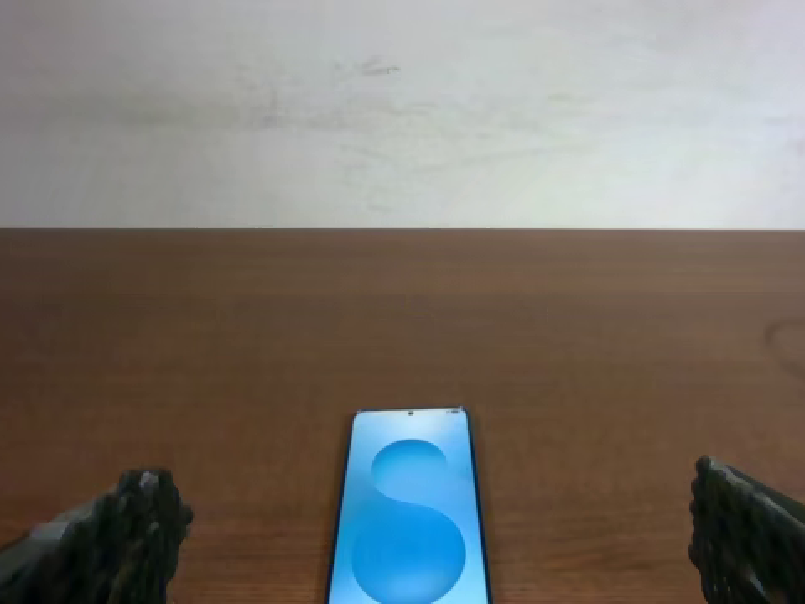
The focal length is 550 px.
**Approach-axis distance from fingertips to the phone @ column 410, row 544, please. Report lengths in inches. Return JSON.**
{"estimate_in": 4.6}

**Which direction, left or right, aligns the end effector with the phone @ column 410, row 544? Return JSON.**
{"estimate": "left"}

